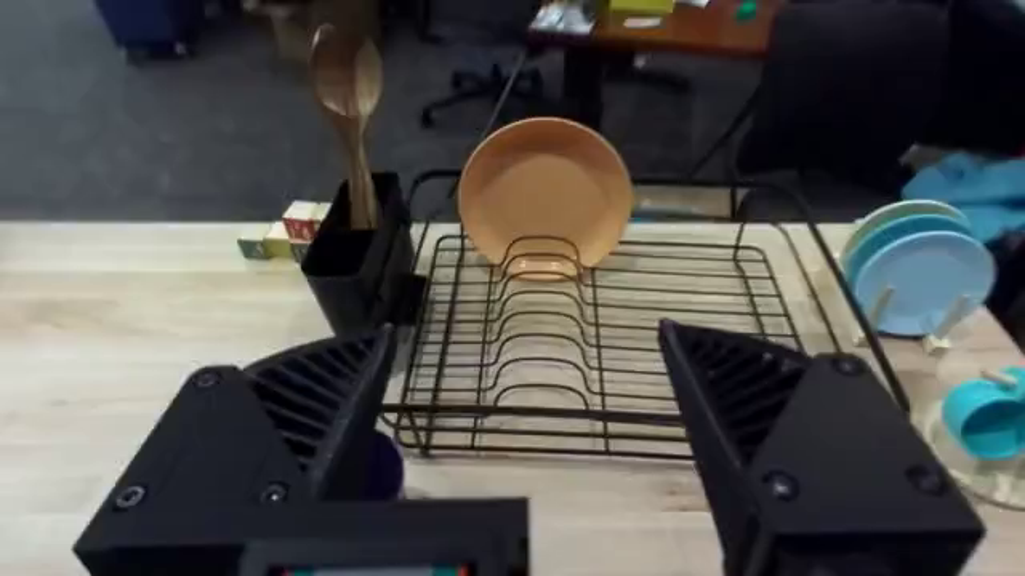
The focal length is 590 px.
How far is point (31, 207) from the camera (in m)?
2.228
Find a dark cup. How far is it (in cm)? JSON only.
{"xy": [381, 464], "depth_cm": 38.7}
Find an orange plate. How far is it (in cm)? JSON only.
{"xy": [545, 191], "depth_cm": 60.3}
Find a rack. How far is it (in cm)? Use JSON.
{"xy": [601, 346], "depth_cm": 57.2}
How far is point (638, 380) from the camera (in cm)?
54.1
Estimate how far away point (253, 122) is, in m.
2.716
